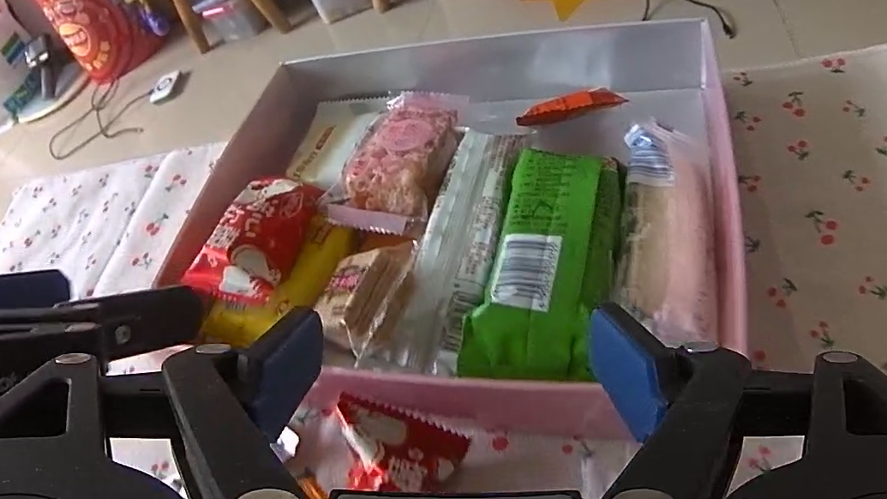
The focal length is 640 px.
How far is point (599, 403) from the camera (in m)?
0.189
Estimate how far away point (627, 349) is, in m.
0.108
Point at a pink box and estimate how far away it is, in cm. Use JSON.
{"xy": [662, 65], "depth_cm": 32.1}
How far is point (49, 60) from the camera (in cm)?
146.3
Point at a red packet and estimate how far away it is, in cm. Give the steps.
Pixel: (576, 104)
Opposite edges: (517, 121), (616, 92)
Span in pixels = √((616 - 517)² + (121 - 92)²) = 103 px
Actual span ≈ 4.8 cm
Distance from the camera = focal length × actual span / span in pixels = 640 × 4.8 / 103 = 29.8 cm
